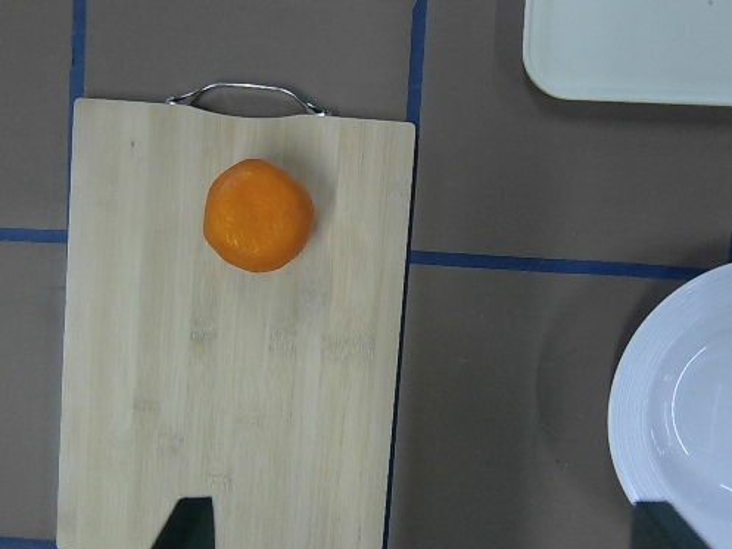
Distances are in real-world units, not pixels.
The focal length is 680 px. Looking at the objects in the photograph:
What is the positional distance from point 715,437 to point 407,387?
23.1cm

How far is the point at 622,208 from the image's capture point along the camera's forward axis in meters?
0.50

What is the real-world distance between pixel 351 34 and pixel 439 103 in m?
0.08

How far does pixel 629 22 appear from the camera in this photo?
1.592ft

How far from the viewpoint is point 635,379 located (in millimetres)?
478

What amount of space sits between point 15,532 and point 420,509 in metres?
0.31

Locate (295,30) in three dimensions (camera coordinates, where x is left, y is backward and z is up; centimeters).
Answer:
(5.1, -48.9, 17.5)

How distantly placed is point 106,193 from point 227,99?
0.364 feet

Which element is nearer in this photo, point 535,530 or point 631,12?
point 631,12

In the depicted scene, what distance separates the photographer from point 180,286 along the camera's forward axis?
0.50 m

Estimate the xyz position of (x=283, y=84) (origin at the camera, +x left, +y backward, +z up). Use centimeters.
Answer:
(5.9, -49.2, 13.7)

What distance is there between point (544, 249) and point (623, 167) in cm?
8.2

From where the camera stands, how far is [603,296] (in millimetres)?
502

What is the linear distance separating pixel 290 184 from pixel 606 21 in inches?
9.98

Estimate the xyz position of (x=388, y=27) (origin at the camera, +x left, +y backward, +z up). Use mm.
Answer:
(-16, -488, 177)

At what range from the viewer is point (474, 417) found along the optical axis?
1.670 feet

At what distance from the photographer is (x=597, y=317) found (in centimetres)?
50.4

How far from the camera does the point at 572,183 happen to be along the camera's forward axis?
1.626ft

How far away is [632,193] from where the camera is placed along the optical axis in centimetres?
49.6
